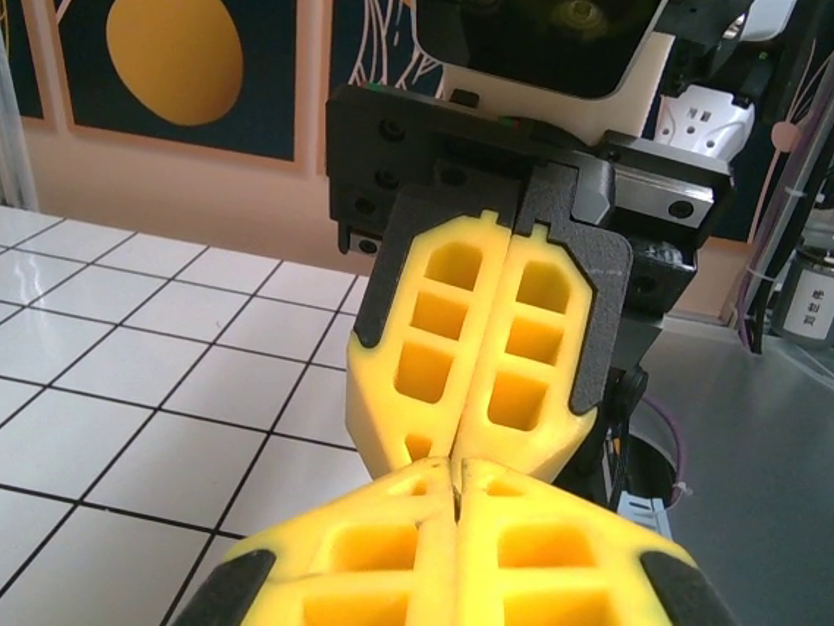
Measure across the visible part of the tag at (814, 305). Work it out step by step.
True span: about 8.0 cm
Edges: (804, 337), (824, 275)
Apparent span = sqrt((824 - 804)^2 + (337 - 275)^2) = 65 px
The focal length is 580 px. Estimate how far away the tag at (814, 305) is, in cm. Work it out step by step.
Depth = focal length * true span / apparent span = 580 * 8.0 / 65 = 71.4 cm
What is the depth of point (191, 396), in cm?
50.9
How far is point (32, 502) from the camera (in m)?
0.398
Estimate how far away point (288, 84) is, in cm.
71.5
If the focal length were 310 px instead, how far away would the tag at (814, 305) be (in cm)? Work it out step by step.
Depth = focal length * true span / apparent span = 310 * 8.0 / 65 = 38.2 cm
